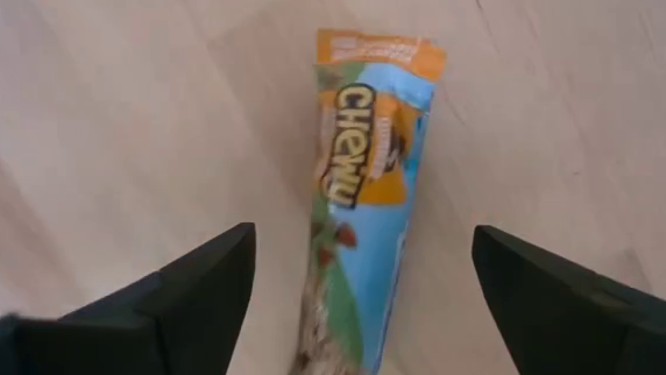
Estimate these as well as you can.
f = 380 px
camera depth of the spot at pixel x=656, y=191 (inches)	4.9
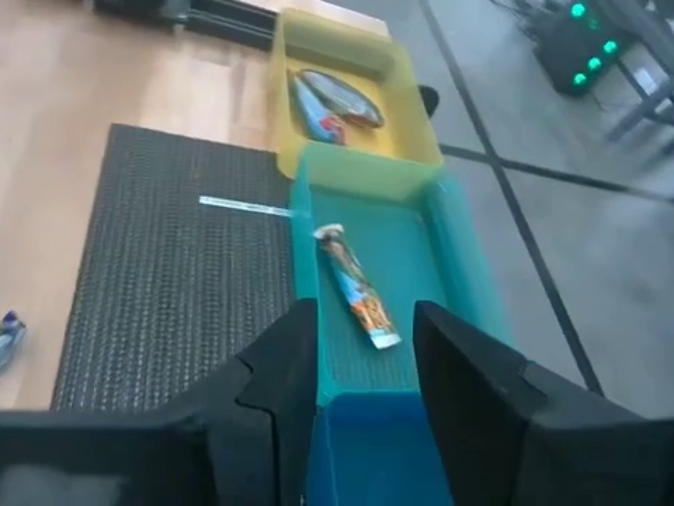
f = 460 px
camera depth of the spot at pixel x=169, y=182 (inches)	17.7
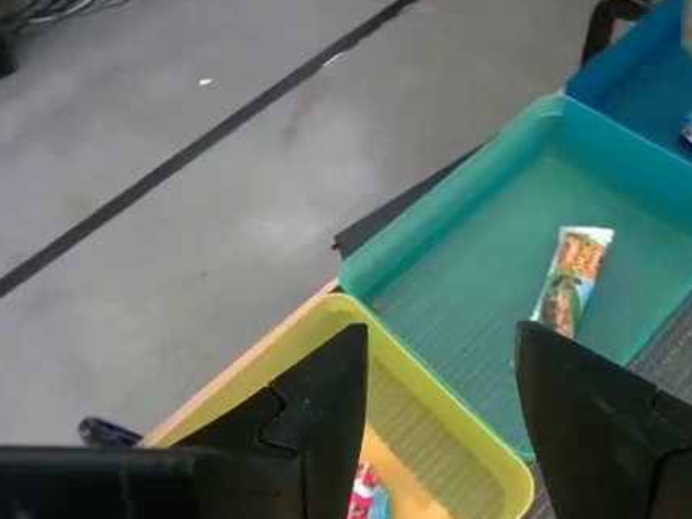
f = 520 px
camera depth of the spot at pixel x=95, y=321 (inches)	58.0
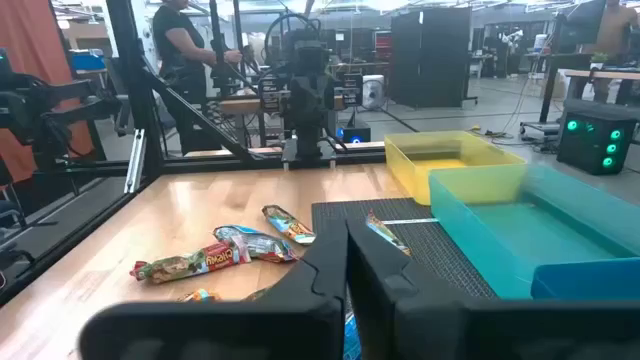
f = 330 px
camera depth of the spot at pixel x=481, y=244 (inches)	13.9
